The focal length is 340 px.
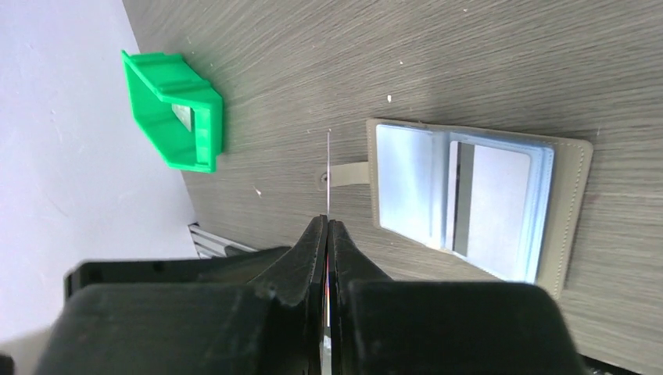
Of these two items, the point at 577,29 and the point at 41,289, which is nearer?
the point at 577,29

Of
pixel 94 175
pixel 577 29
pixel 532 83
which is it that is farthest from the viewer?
pixel 94 175

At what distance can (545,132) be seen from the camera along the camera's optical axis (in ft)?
0.643

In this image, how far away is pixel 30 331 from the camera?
0.615 m

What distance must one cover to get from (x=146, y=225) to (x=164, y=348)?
81.5cm

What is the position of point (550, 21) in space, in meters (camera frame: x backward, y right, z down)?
(-0.177, 0.115, -0.089)

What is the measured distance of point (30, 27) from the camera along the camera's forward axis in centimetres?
59.1

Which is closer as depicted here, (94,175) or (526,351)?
(526,351)

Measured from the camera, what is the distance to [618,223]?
185 mm

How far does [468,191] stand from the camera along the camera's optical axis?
0.753 feet

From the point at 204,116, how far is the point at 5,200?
1.437 ft

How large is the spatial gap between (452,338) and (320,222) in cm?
10.9

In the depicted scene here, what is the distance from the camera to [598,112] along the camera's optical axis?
17.5cm

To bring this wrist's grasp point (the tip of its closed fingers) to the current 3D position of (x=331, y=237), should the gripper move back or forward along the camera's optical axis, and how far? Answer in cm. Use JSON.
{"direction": "back", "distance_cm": 3.1}

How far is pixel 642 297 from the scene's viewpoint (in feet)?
0.618

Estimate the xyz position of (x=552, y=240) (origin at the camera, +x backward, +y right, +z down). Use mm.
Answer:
(-209, 136, 32)

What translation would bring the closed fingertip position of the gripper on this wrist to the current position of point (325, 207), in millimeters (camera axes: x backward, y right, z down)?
(-231, -6, 4)

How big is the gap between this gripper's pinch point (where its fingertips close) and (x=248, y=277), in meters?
0.092

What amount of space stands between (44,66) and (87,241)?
0.334 metres

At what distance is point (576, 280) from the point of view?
211mm

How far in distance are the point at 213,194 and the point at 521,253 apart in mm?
536

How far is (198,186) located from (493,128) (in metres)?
0.582

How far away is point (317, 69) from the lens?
1.041ft

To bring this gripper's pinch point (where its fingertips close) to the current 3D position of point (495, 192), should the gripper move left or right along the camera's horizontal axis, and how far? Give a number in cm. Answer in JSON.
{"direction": "right", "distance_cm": 10.6}

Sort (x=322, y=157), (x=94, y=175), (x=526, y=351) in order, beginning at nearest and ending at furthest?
1. (x=526, y=351)
2. (x=322, y=157)
3. (x=94, y=175)

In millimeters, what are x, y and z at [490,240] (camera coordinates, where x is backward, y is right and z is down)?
(-228, 106, 35)

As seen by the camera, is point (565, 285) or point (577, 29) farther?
point (565, 285)
